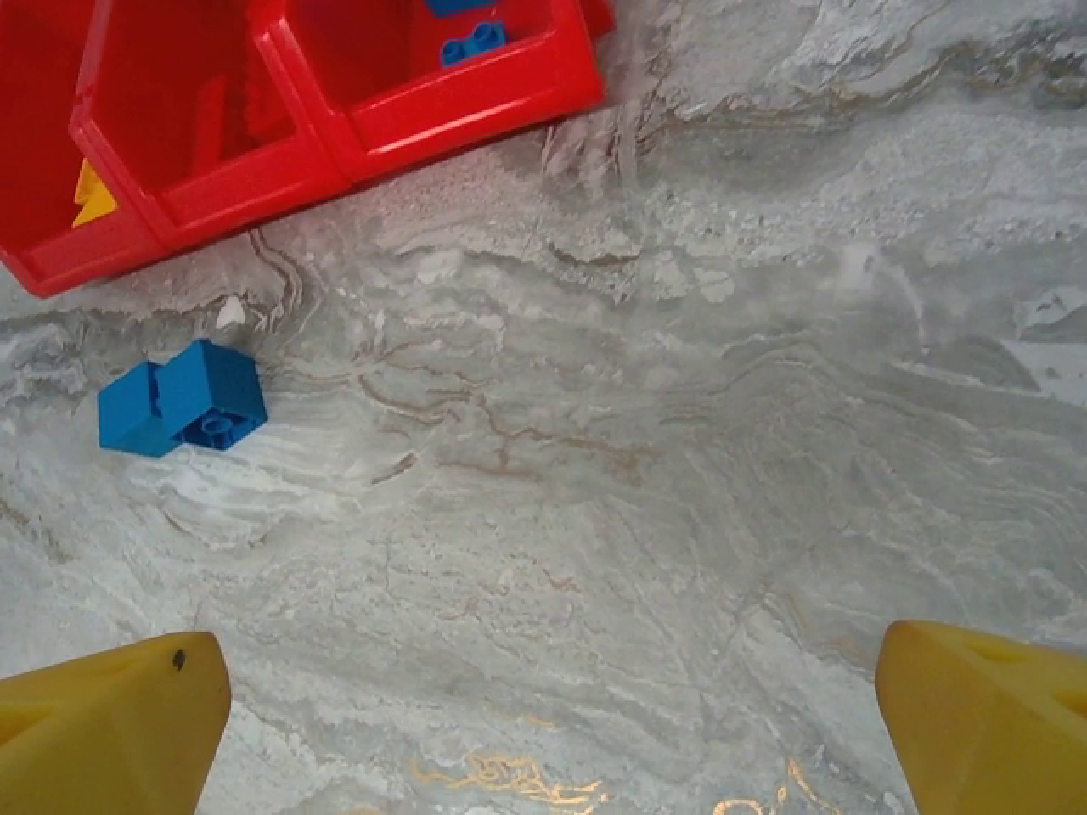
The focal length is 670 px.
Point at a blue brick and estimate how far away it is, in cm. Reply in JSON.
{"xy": [129, 416], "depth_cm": 31.4}
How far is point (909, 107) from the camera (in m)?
0.222
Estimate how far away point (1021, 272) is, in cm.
19.5
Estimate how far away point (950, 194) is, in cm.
20.9
